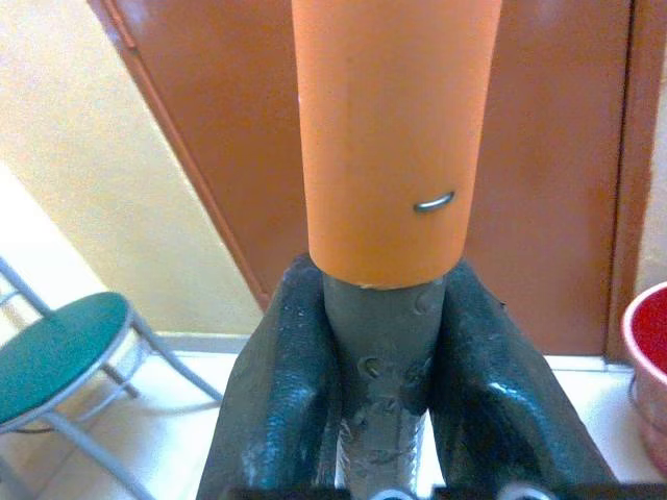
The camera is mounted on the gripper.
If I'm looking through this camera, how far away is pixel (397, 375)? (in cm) 7.0 cm
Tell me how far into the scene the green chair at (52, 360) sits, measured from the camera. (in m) 0.858 m
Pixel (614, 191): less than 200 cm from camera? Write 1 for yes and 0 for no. 1
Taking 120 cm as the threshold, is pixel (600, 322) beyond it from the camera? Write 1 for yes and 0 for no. 0
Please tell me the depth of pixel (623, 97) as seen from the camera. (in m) 0.613 m
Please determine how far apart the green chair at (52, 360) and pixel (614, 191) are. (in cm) 110.4 cm
